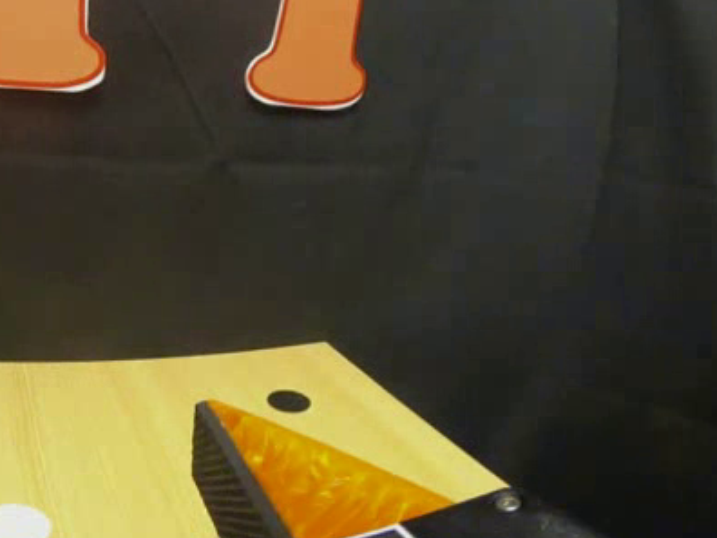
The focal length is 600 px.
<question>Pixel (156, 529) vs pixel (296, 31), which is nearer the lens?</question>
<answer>pixel (156, 529)</answer>
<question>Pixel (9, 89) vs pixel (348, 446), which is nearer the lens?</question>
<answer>pixel (9, 89)</answer>
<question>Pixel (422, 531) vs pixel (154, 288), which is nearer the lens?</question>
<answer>pixel (422, 531)</answer>
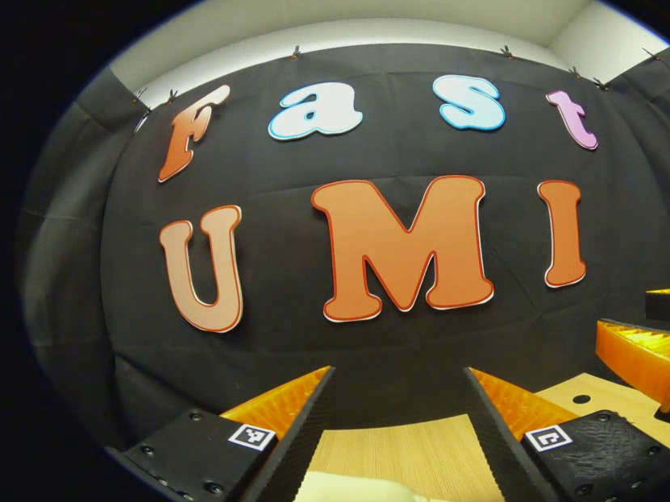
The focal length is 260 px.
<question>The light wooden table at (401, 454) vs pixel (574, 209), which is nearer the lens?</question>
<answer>the light wooden table at (401, 454)</answer>
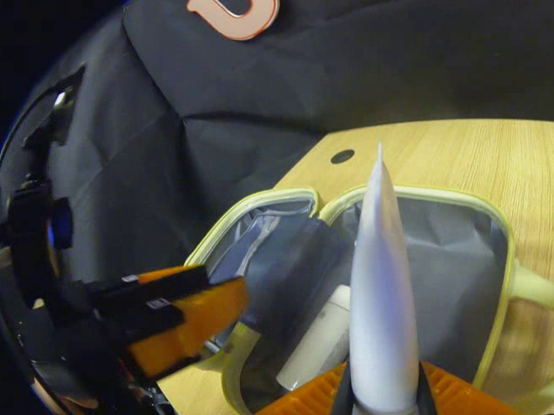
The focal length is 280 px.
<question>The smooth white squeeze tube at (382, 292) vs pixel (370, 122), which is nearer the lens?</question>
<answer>the smooth white squeeze tube at (382, 292)</answer>
